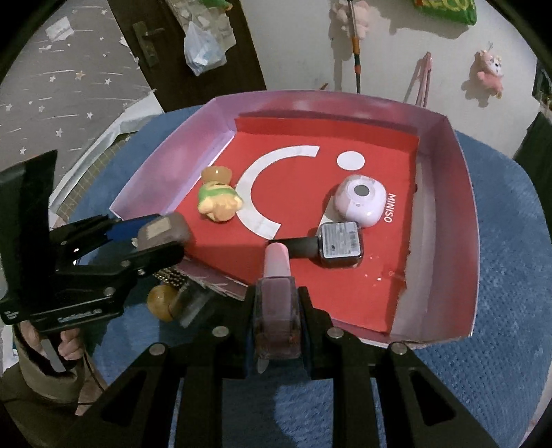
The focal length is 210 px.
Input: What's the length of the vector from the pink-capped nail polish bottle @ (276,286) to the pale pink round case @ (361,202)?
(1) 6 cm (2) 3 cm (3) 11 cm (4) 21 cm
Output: 3
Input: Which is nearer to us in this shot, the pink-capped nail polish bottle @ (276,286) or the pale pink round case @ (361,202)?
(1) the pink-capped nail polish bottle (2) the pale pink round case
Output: 1
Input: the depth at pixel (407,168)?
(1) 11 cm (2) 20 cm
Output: 2
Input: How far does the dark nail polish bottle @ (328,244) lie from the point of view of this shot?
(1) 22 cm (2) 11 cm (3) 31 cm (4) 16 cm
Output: 4
